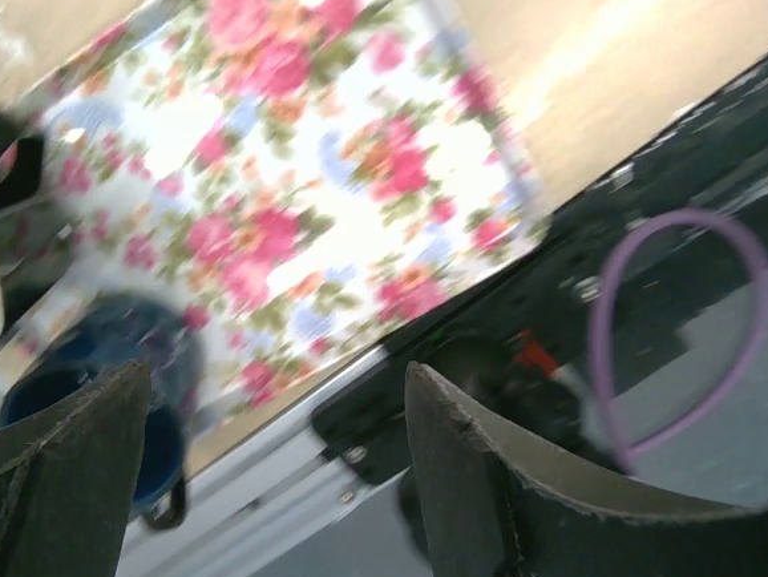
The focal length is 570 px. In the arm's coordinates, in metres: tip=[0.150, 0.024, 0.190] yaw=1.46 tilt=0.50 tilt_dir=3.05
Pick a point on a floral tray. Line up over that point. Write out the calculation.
Floral tray: pixel (288, 166)
Spot straight below the gripper: (293, 215)
Gap right in the picture: about -0.003 m
Gap up in the picture: about 0.027 m
Picture right, in the arm's axes = (cos(yaw), sin(yaw)) = (cos(1.46), sin(1.46)) = (0.111, 0.994)
Picture up, in the arm's axes = (-sin(yaw), cos(yaw)) = (-0.994, 0.111)
Move = gap right * picture right + gap up * picture up = -0.003 * (0.111, 0.994) + 0.027 * (-0.994, 0.111) = (-0.027, 0.000) m
Goal = tip + move = (0.150, 0.024) + (-0.027, 0.000) = (0.123, 0.024) m
Length of the move = sqrt((-0.027)^2 + 0.000^2) = 0.027 m
Lined up to begin with (within 0.02 m)? 0.027 >= 0.02, so no
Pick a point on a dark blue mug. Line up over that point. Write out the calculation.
Dark blue mug: pixel (132, 330)
Spot straight below the gripper: (293, 215)
Gap right in the picture: about -0.083 m
Gap up in the picture: about -0.051 m
Picture right, in the arm's axes = (cos(yaw), sin(yaw)) = (cos(1.46), sin(1.46)) = (0.111, 0.994)
Picture up, in the arm's axes = (-sin(yaw), cos(yaw)) = (-0.994, 0.111)
Move = gap right * picture right + gap up * picture up = -0.083 * (0.111, 0.994) + (-0.051) * (-0.994, 0.111) = (0.041, -0.088) m
Goal = tip + move = (0.150, 0.024) + (0.041, -0.088) = (0.191, -0.064) m
Length of the move = sqrt(0.041^2 + (-0.088)^2) = 0.097 m
Lined up to begin with (within 0.02 m)? 0.097 >= 0.02, so no
